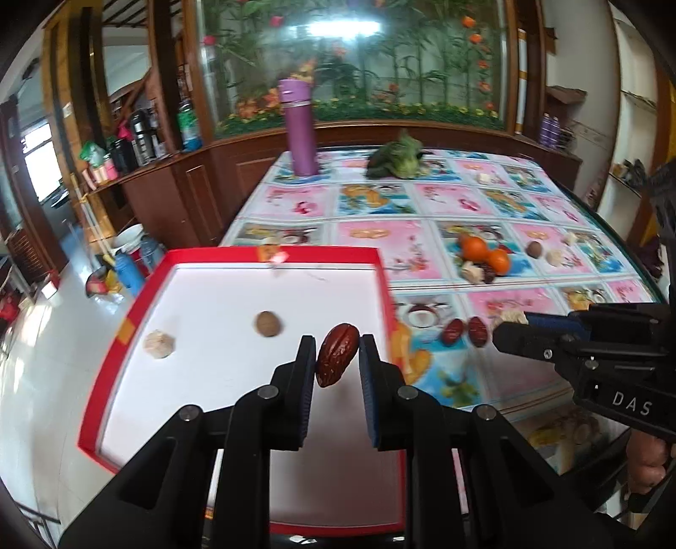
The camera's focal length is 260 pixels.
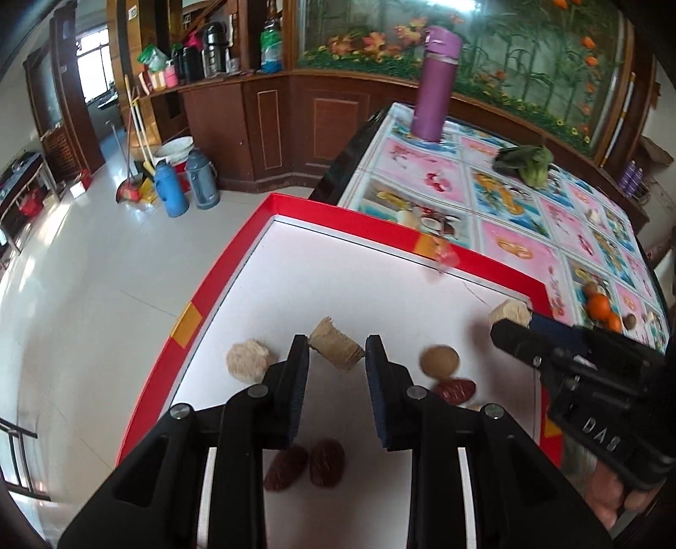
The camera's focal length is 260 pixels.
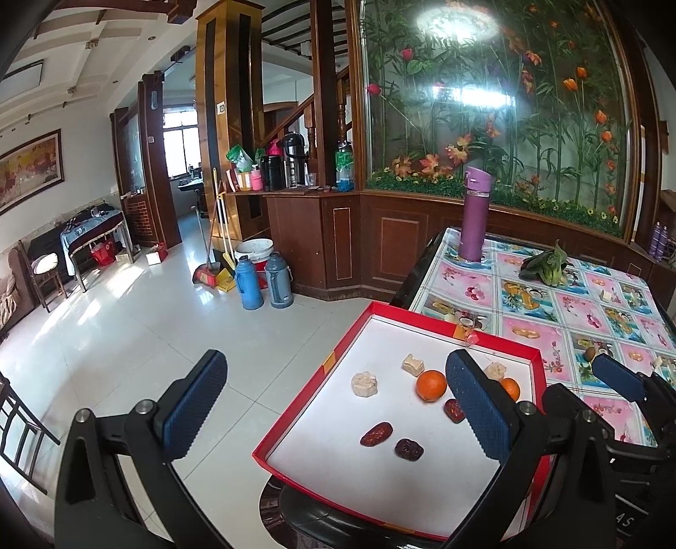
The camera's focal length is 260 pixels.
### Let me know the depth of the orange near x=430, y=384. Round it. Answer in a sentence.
The orange near x=430, y=384 sits about 24 centimetres away.

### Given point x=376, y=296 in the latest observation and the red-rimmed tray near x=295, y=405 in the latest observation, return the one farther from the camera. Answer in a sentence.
Point x=376, y=296 in the latest observation, it's more distant.

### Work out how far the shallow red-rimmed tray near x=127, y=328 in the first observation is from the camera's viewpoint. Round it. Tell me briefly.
20 centimetres or so.

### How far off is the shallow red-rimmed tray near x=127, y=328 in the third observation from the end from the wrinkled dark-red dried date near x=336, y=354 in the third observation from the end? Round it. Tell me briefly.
Somewhere around 23 centimetres.

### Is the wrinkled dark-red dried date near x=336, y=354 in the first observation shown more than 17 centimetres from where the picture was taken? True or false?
false

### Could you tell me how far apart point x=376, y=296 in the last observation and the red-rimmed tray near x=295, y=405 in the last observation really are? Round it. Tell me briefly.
Just about 158 centimetres.

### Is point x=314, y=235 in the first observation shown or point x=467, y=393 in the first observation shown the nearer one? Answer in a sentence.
That would be point x=467, y=393 in the first observation shown.

